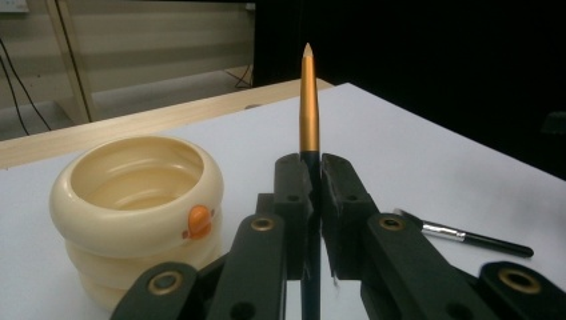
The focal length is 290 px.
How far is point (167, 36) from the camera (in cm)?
144.4
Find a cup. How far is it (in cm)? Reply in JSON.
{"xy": [136, 196], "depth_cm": 23.0}
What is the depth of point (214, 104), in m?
0.527
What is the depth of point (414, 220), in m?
0.310
